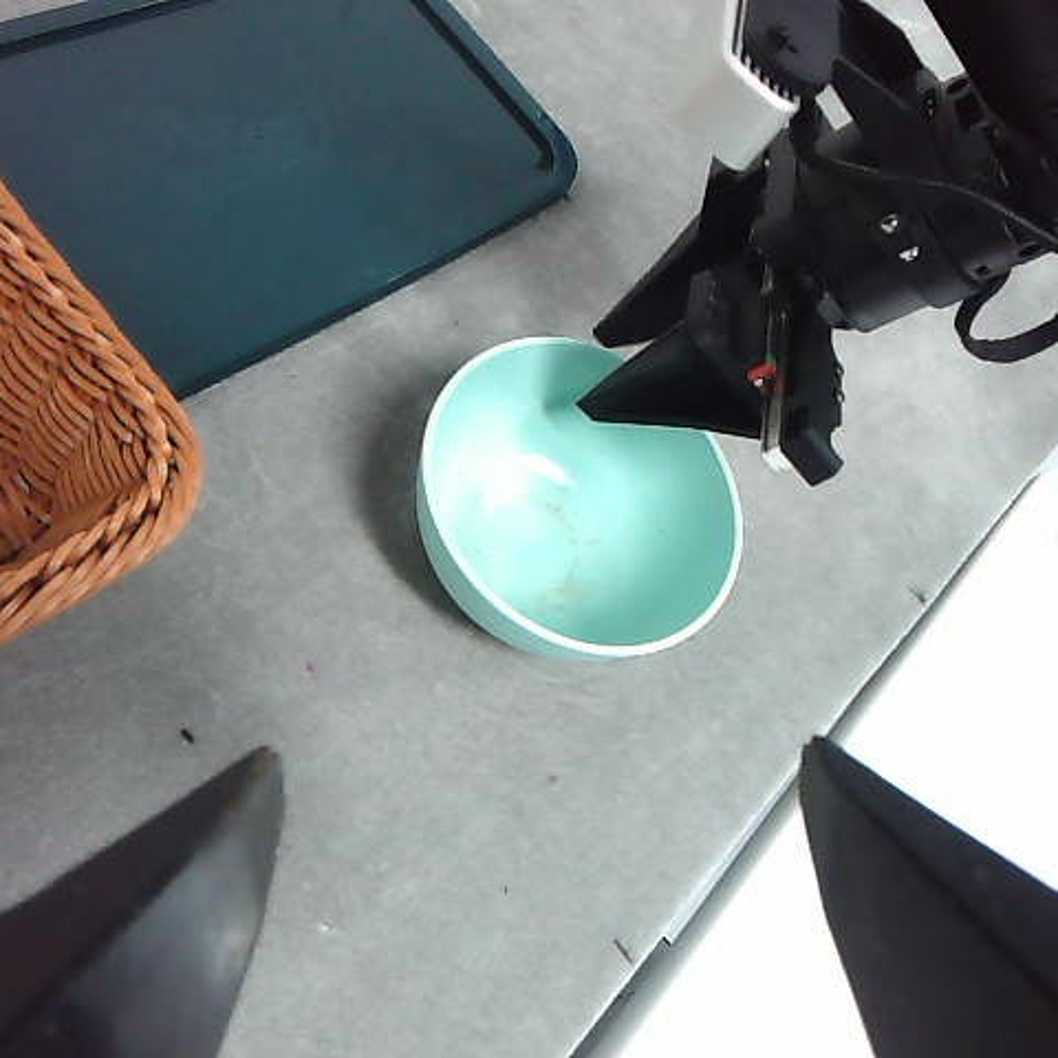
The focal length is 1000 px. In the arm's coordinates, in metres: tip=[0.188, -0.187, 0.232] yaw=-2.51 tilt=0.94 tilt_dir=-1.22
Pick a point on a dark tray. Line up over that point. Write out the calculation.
Dark tray: pixel (223, 166)
Spot straight below the gripper: (303, 975)
Gap right in the image ≈ -0.068 m
Gap up in the image ≈ 0.290 m
Image right, in the arm's axes = (cos(yaw), sin(yaw)) = (cos(-2.51), sin(-2.51)) = (-0.807, -0.590)
Image up, in the arm's axes = (-sin(yaw), cos(yaw)) = (0.590, -0.807)
Move = gap right · image right + gap up · image up = -0.068 · (-0.807, -0.590) + 0.290 · (0.590, -0.807) = (0.226, -0.194) m
Goal = tip + move = (0.188, -0.187) + (0.226, -0.194) = (0.414, -0.381) m
Distance to move = √(0.226² + (-0.194)²) = 0.298 m
Lined up already (within 0.02 m)? 0.298 ≥ 0.02, so no
